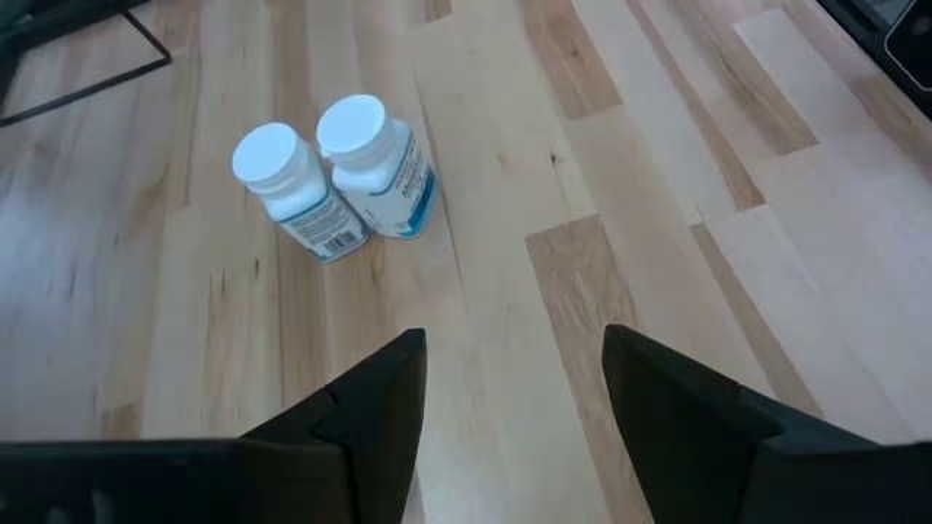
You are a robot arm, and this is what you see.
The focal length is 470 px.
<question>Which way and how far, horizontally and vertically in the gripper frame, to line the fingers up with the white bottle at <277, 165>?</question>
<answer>Left by 11.1 cm and up by 2.2 cm.</answer>
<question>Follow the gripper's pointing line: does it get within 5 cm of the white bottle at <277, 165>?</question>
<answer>No.</answer>
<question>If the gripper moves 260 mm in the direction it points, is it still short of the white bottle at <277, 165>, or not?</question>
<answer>No.</answer>
